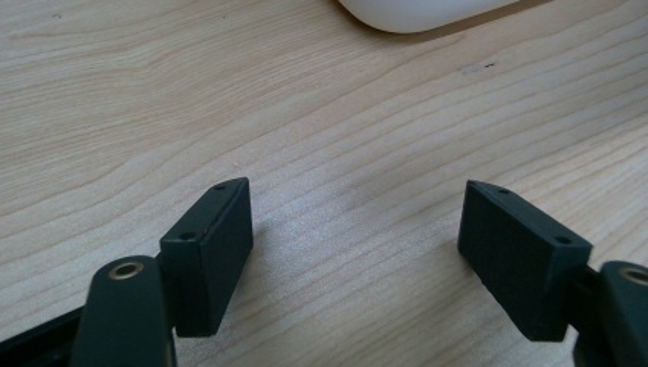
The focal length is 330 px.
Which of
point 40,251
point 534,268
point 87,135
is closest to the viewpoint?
point 534,268

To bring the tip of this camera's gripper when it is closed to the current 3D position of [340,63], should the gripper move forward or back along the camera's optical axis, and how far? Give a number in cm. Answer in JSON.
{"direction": "forward", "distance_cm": 3.4}

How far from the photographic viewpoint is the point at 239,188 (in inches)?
3.45

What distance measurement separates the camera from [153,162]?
12.2 centimetres

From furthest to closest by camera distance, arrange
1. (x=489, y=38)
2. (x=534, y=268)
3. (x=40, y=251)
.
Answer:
(x=489, y=38) → (x=40, y=251) → (x=534, y=268)

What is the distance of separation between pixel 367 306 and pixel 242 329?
37 millimetres

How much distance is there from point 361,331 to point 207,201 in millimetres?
57

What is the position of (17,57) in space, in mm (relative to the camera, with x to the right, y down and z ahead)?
(-138, -57, 148)

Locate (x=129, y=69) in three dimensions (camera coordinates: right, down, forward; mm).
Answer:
(-86, -50, 145)

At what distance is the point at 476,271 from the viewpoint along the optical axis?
0.313 feet

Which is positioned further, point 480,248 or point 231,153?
point 231,153

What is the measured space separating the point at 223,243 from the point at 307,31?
121 mm

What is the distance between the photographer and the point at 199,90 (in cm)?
14.0

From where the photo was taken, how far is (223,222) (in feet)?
0.25

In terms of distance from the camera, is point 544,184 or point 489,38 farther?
point 489,38

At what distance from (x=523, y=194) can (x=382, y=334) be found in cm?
7.0

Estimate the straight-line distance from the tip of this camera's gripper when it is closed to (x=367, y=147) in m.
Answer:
0.03

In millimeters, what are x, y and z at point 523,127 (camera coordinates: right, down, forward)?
(79, -22, 131)

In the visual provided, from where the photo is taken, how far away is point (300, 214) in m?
0.11

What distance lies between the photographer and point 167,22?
0.16 metres

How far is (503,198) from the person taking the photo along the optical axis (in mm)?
77

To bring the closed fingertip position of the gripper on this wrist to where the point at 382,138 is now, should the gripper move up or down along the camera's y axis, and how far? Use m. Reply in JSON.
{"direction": "up", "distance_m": 0.025}

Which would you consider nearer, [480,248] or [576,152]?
[480,248]

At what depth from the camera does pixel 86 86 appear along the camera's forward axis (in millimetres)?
140

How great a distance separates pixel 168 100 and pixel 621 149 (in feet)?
0.59

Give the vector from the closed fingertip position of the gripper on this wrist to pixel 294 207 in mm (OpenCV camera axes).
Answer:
(-20, 1, 1)

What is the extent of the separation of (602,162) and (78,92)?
21.1 centimetres
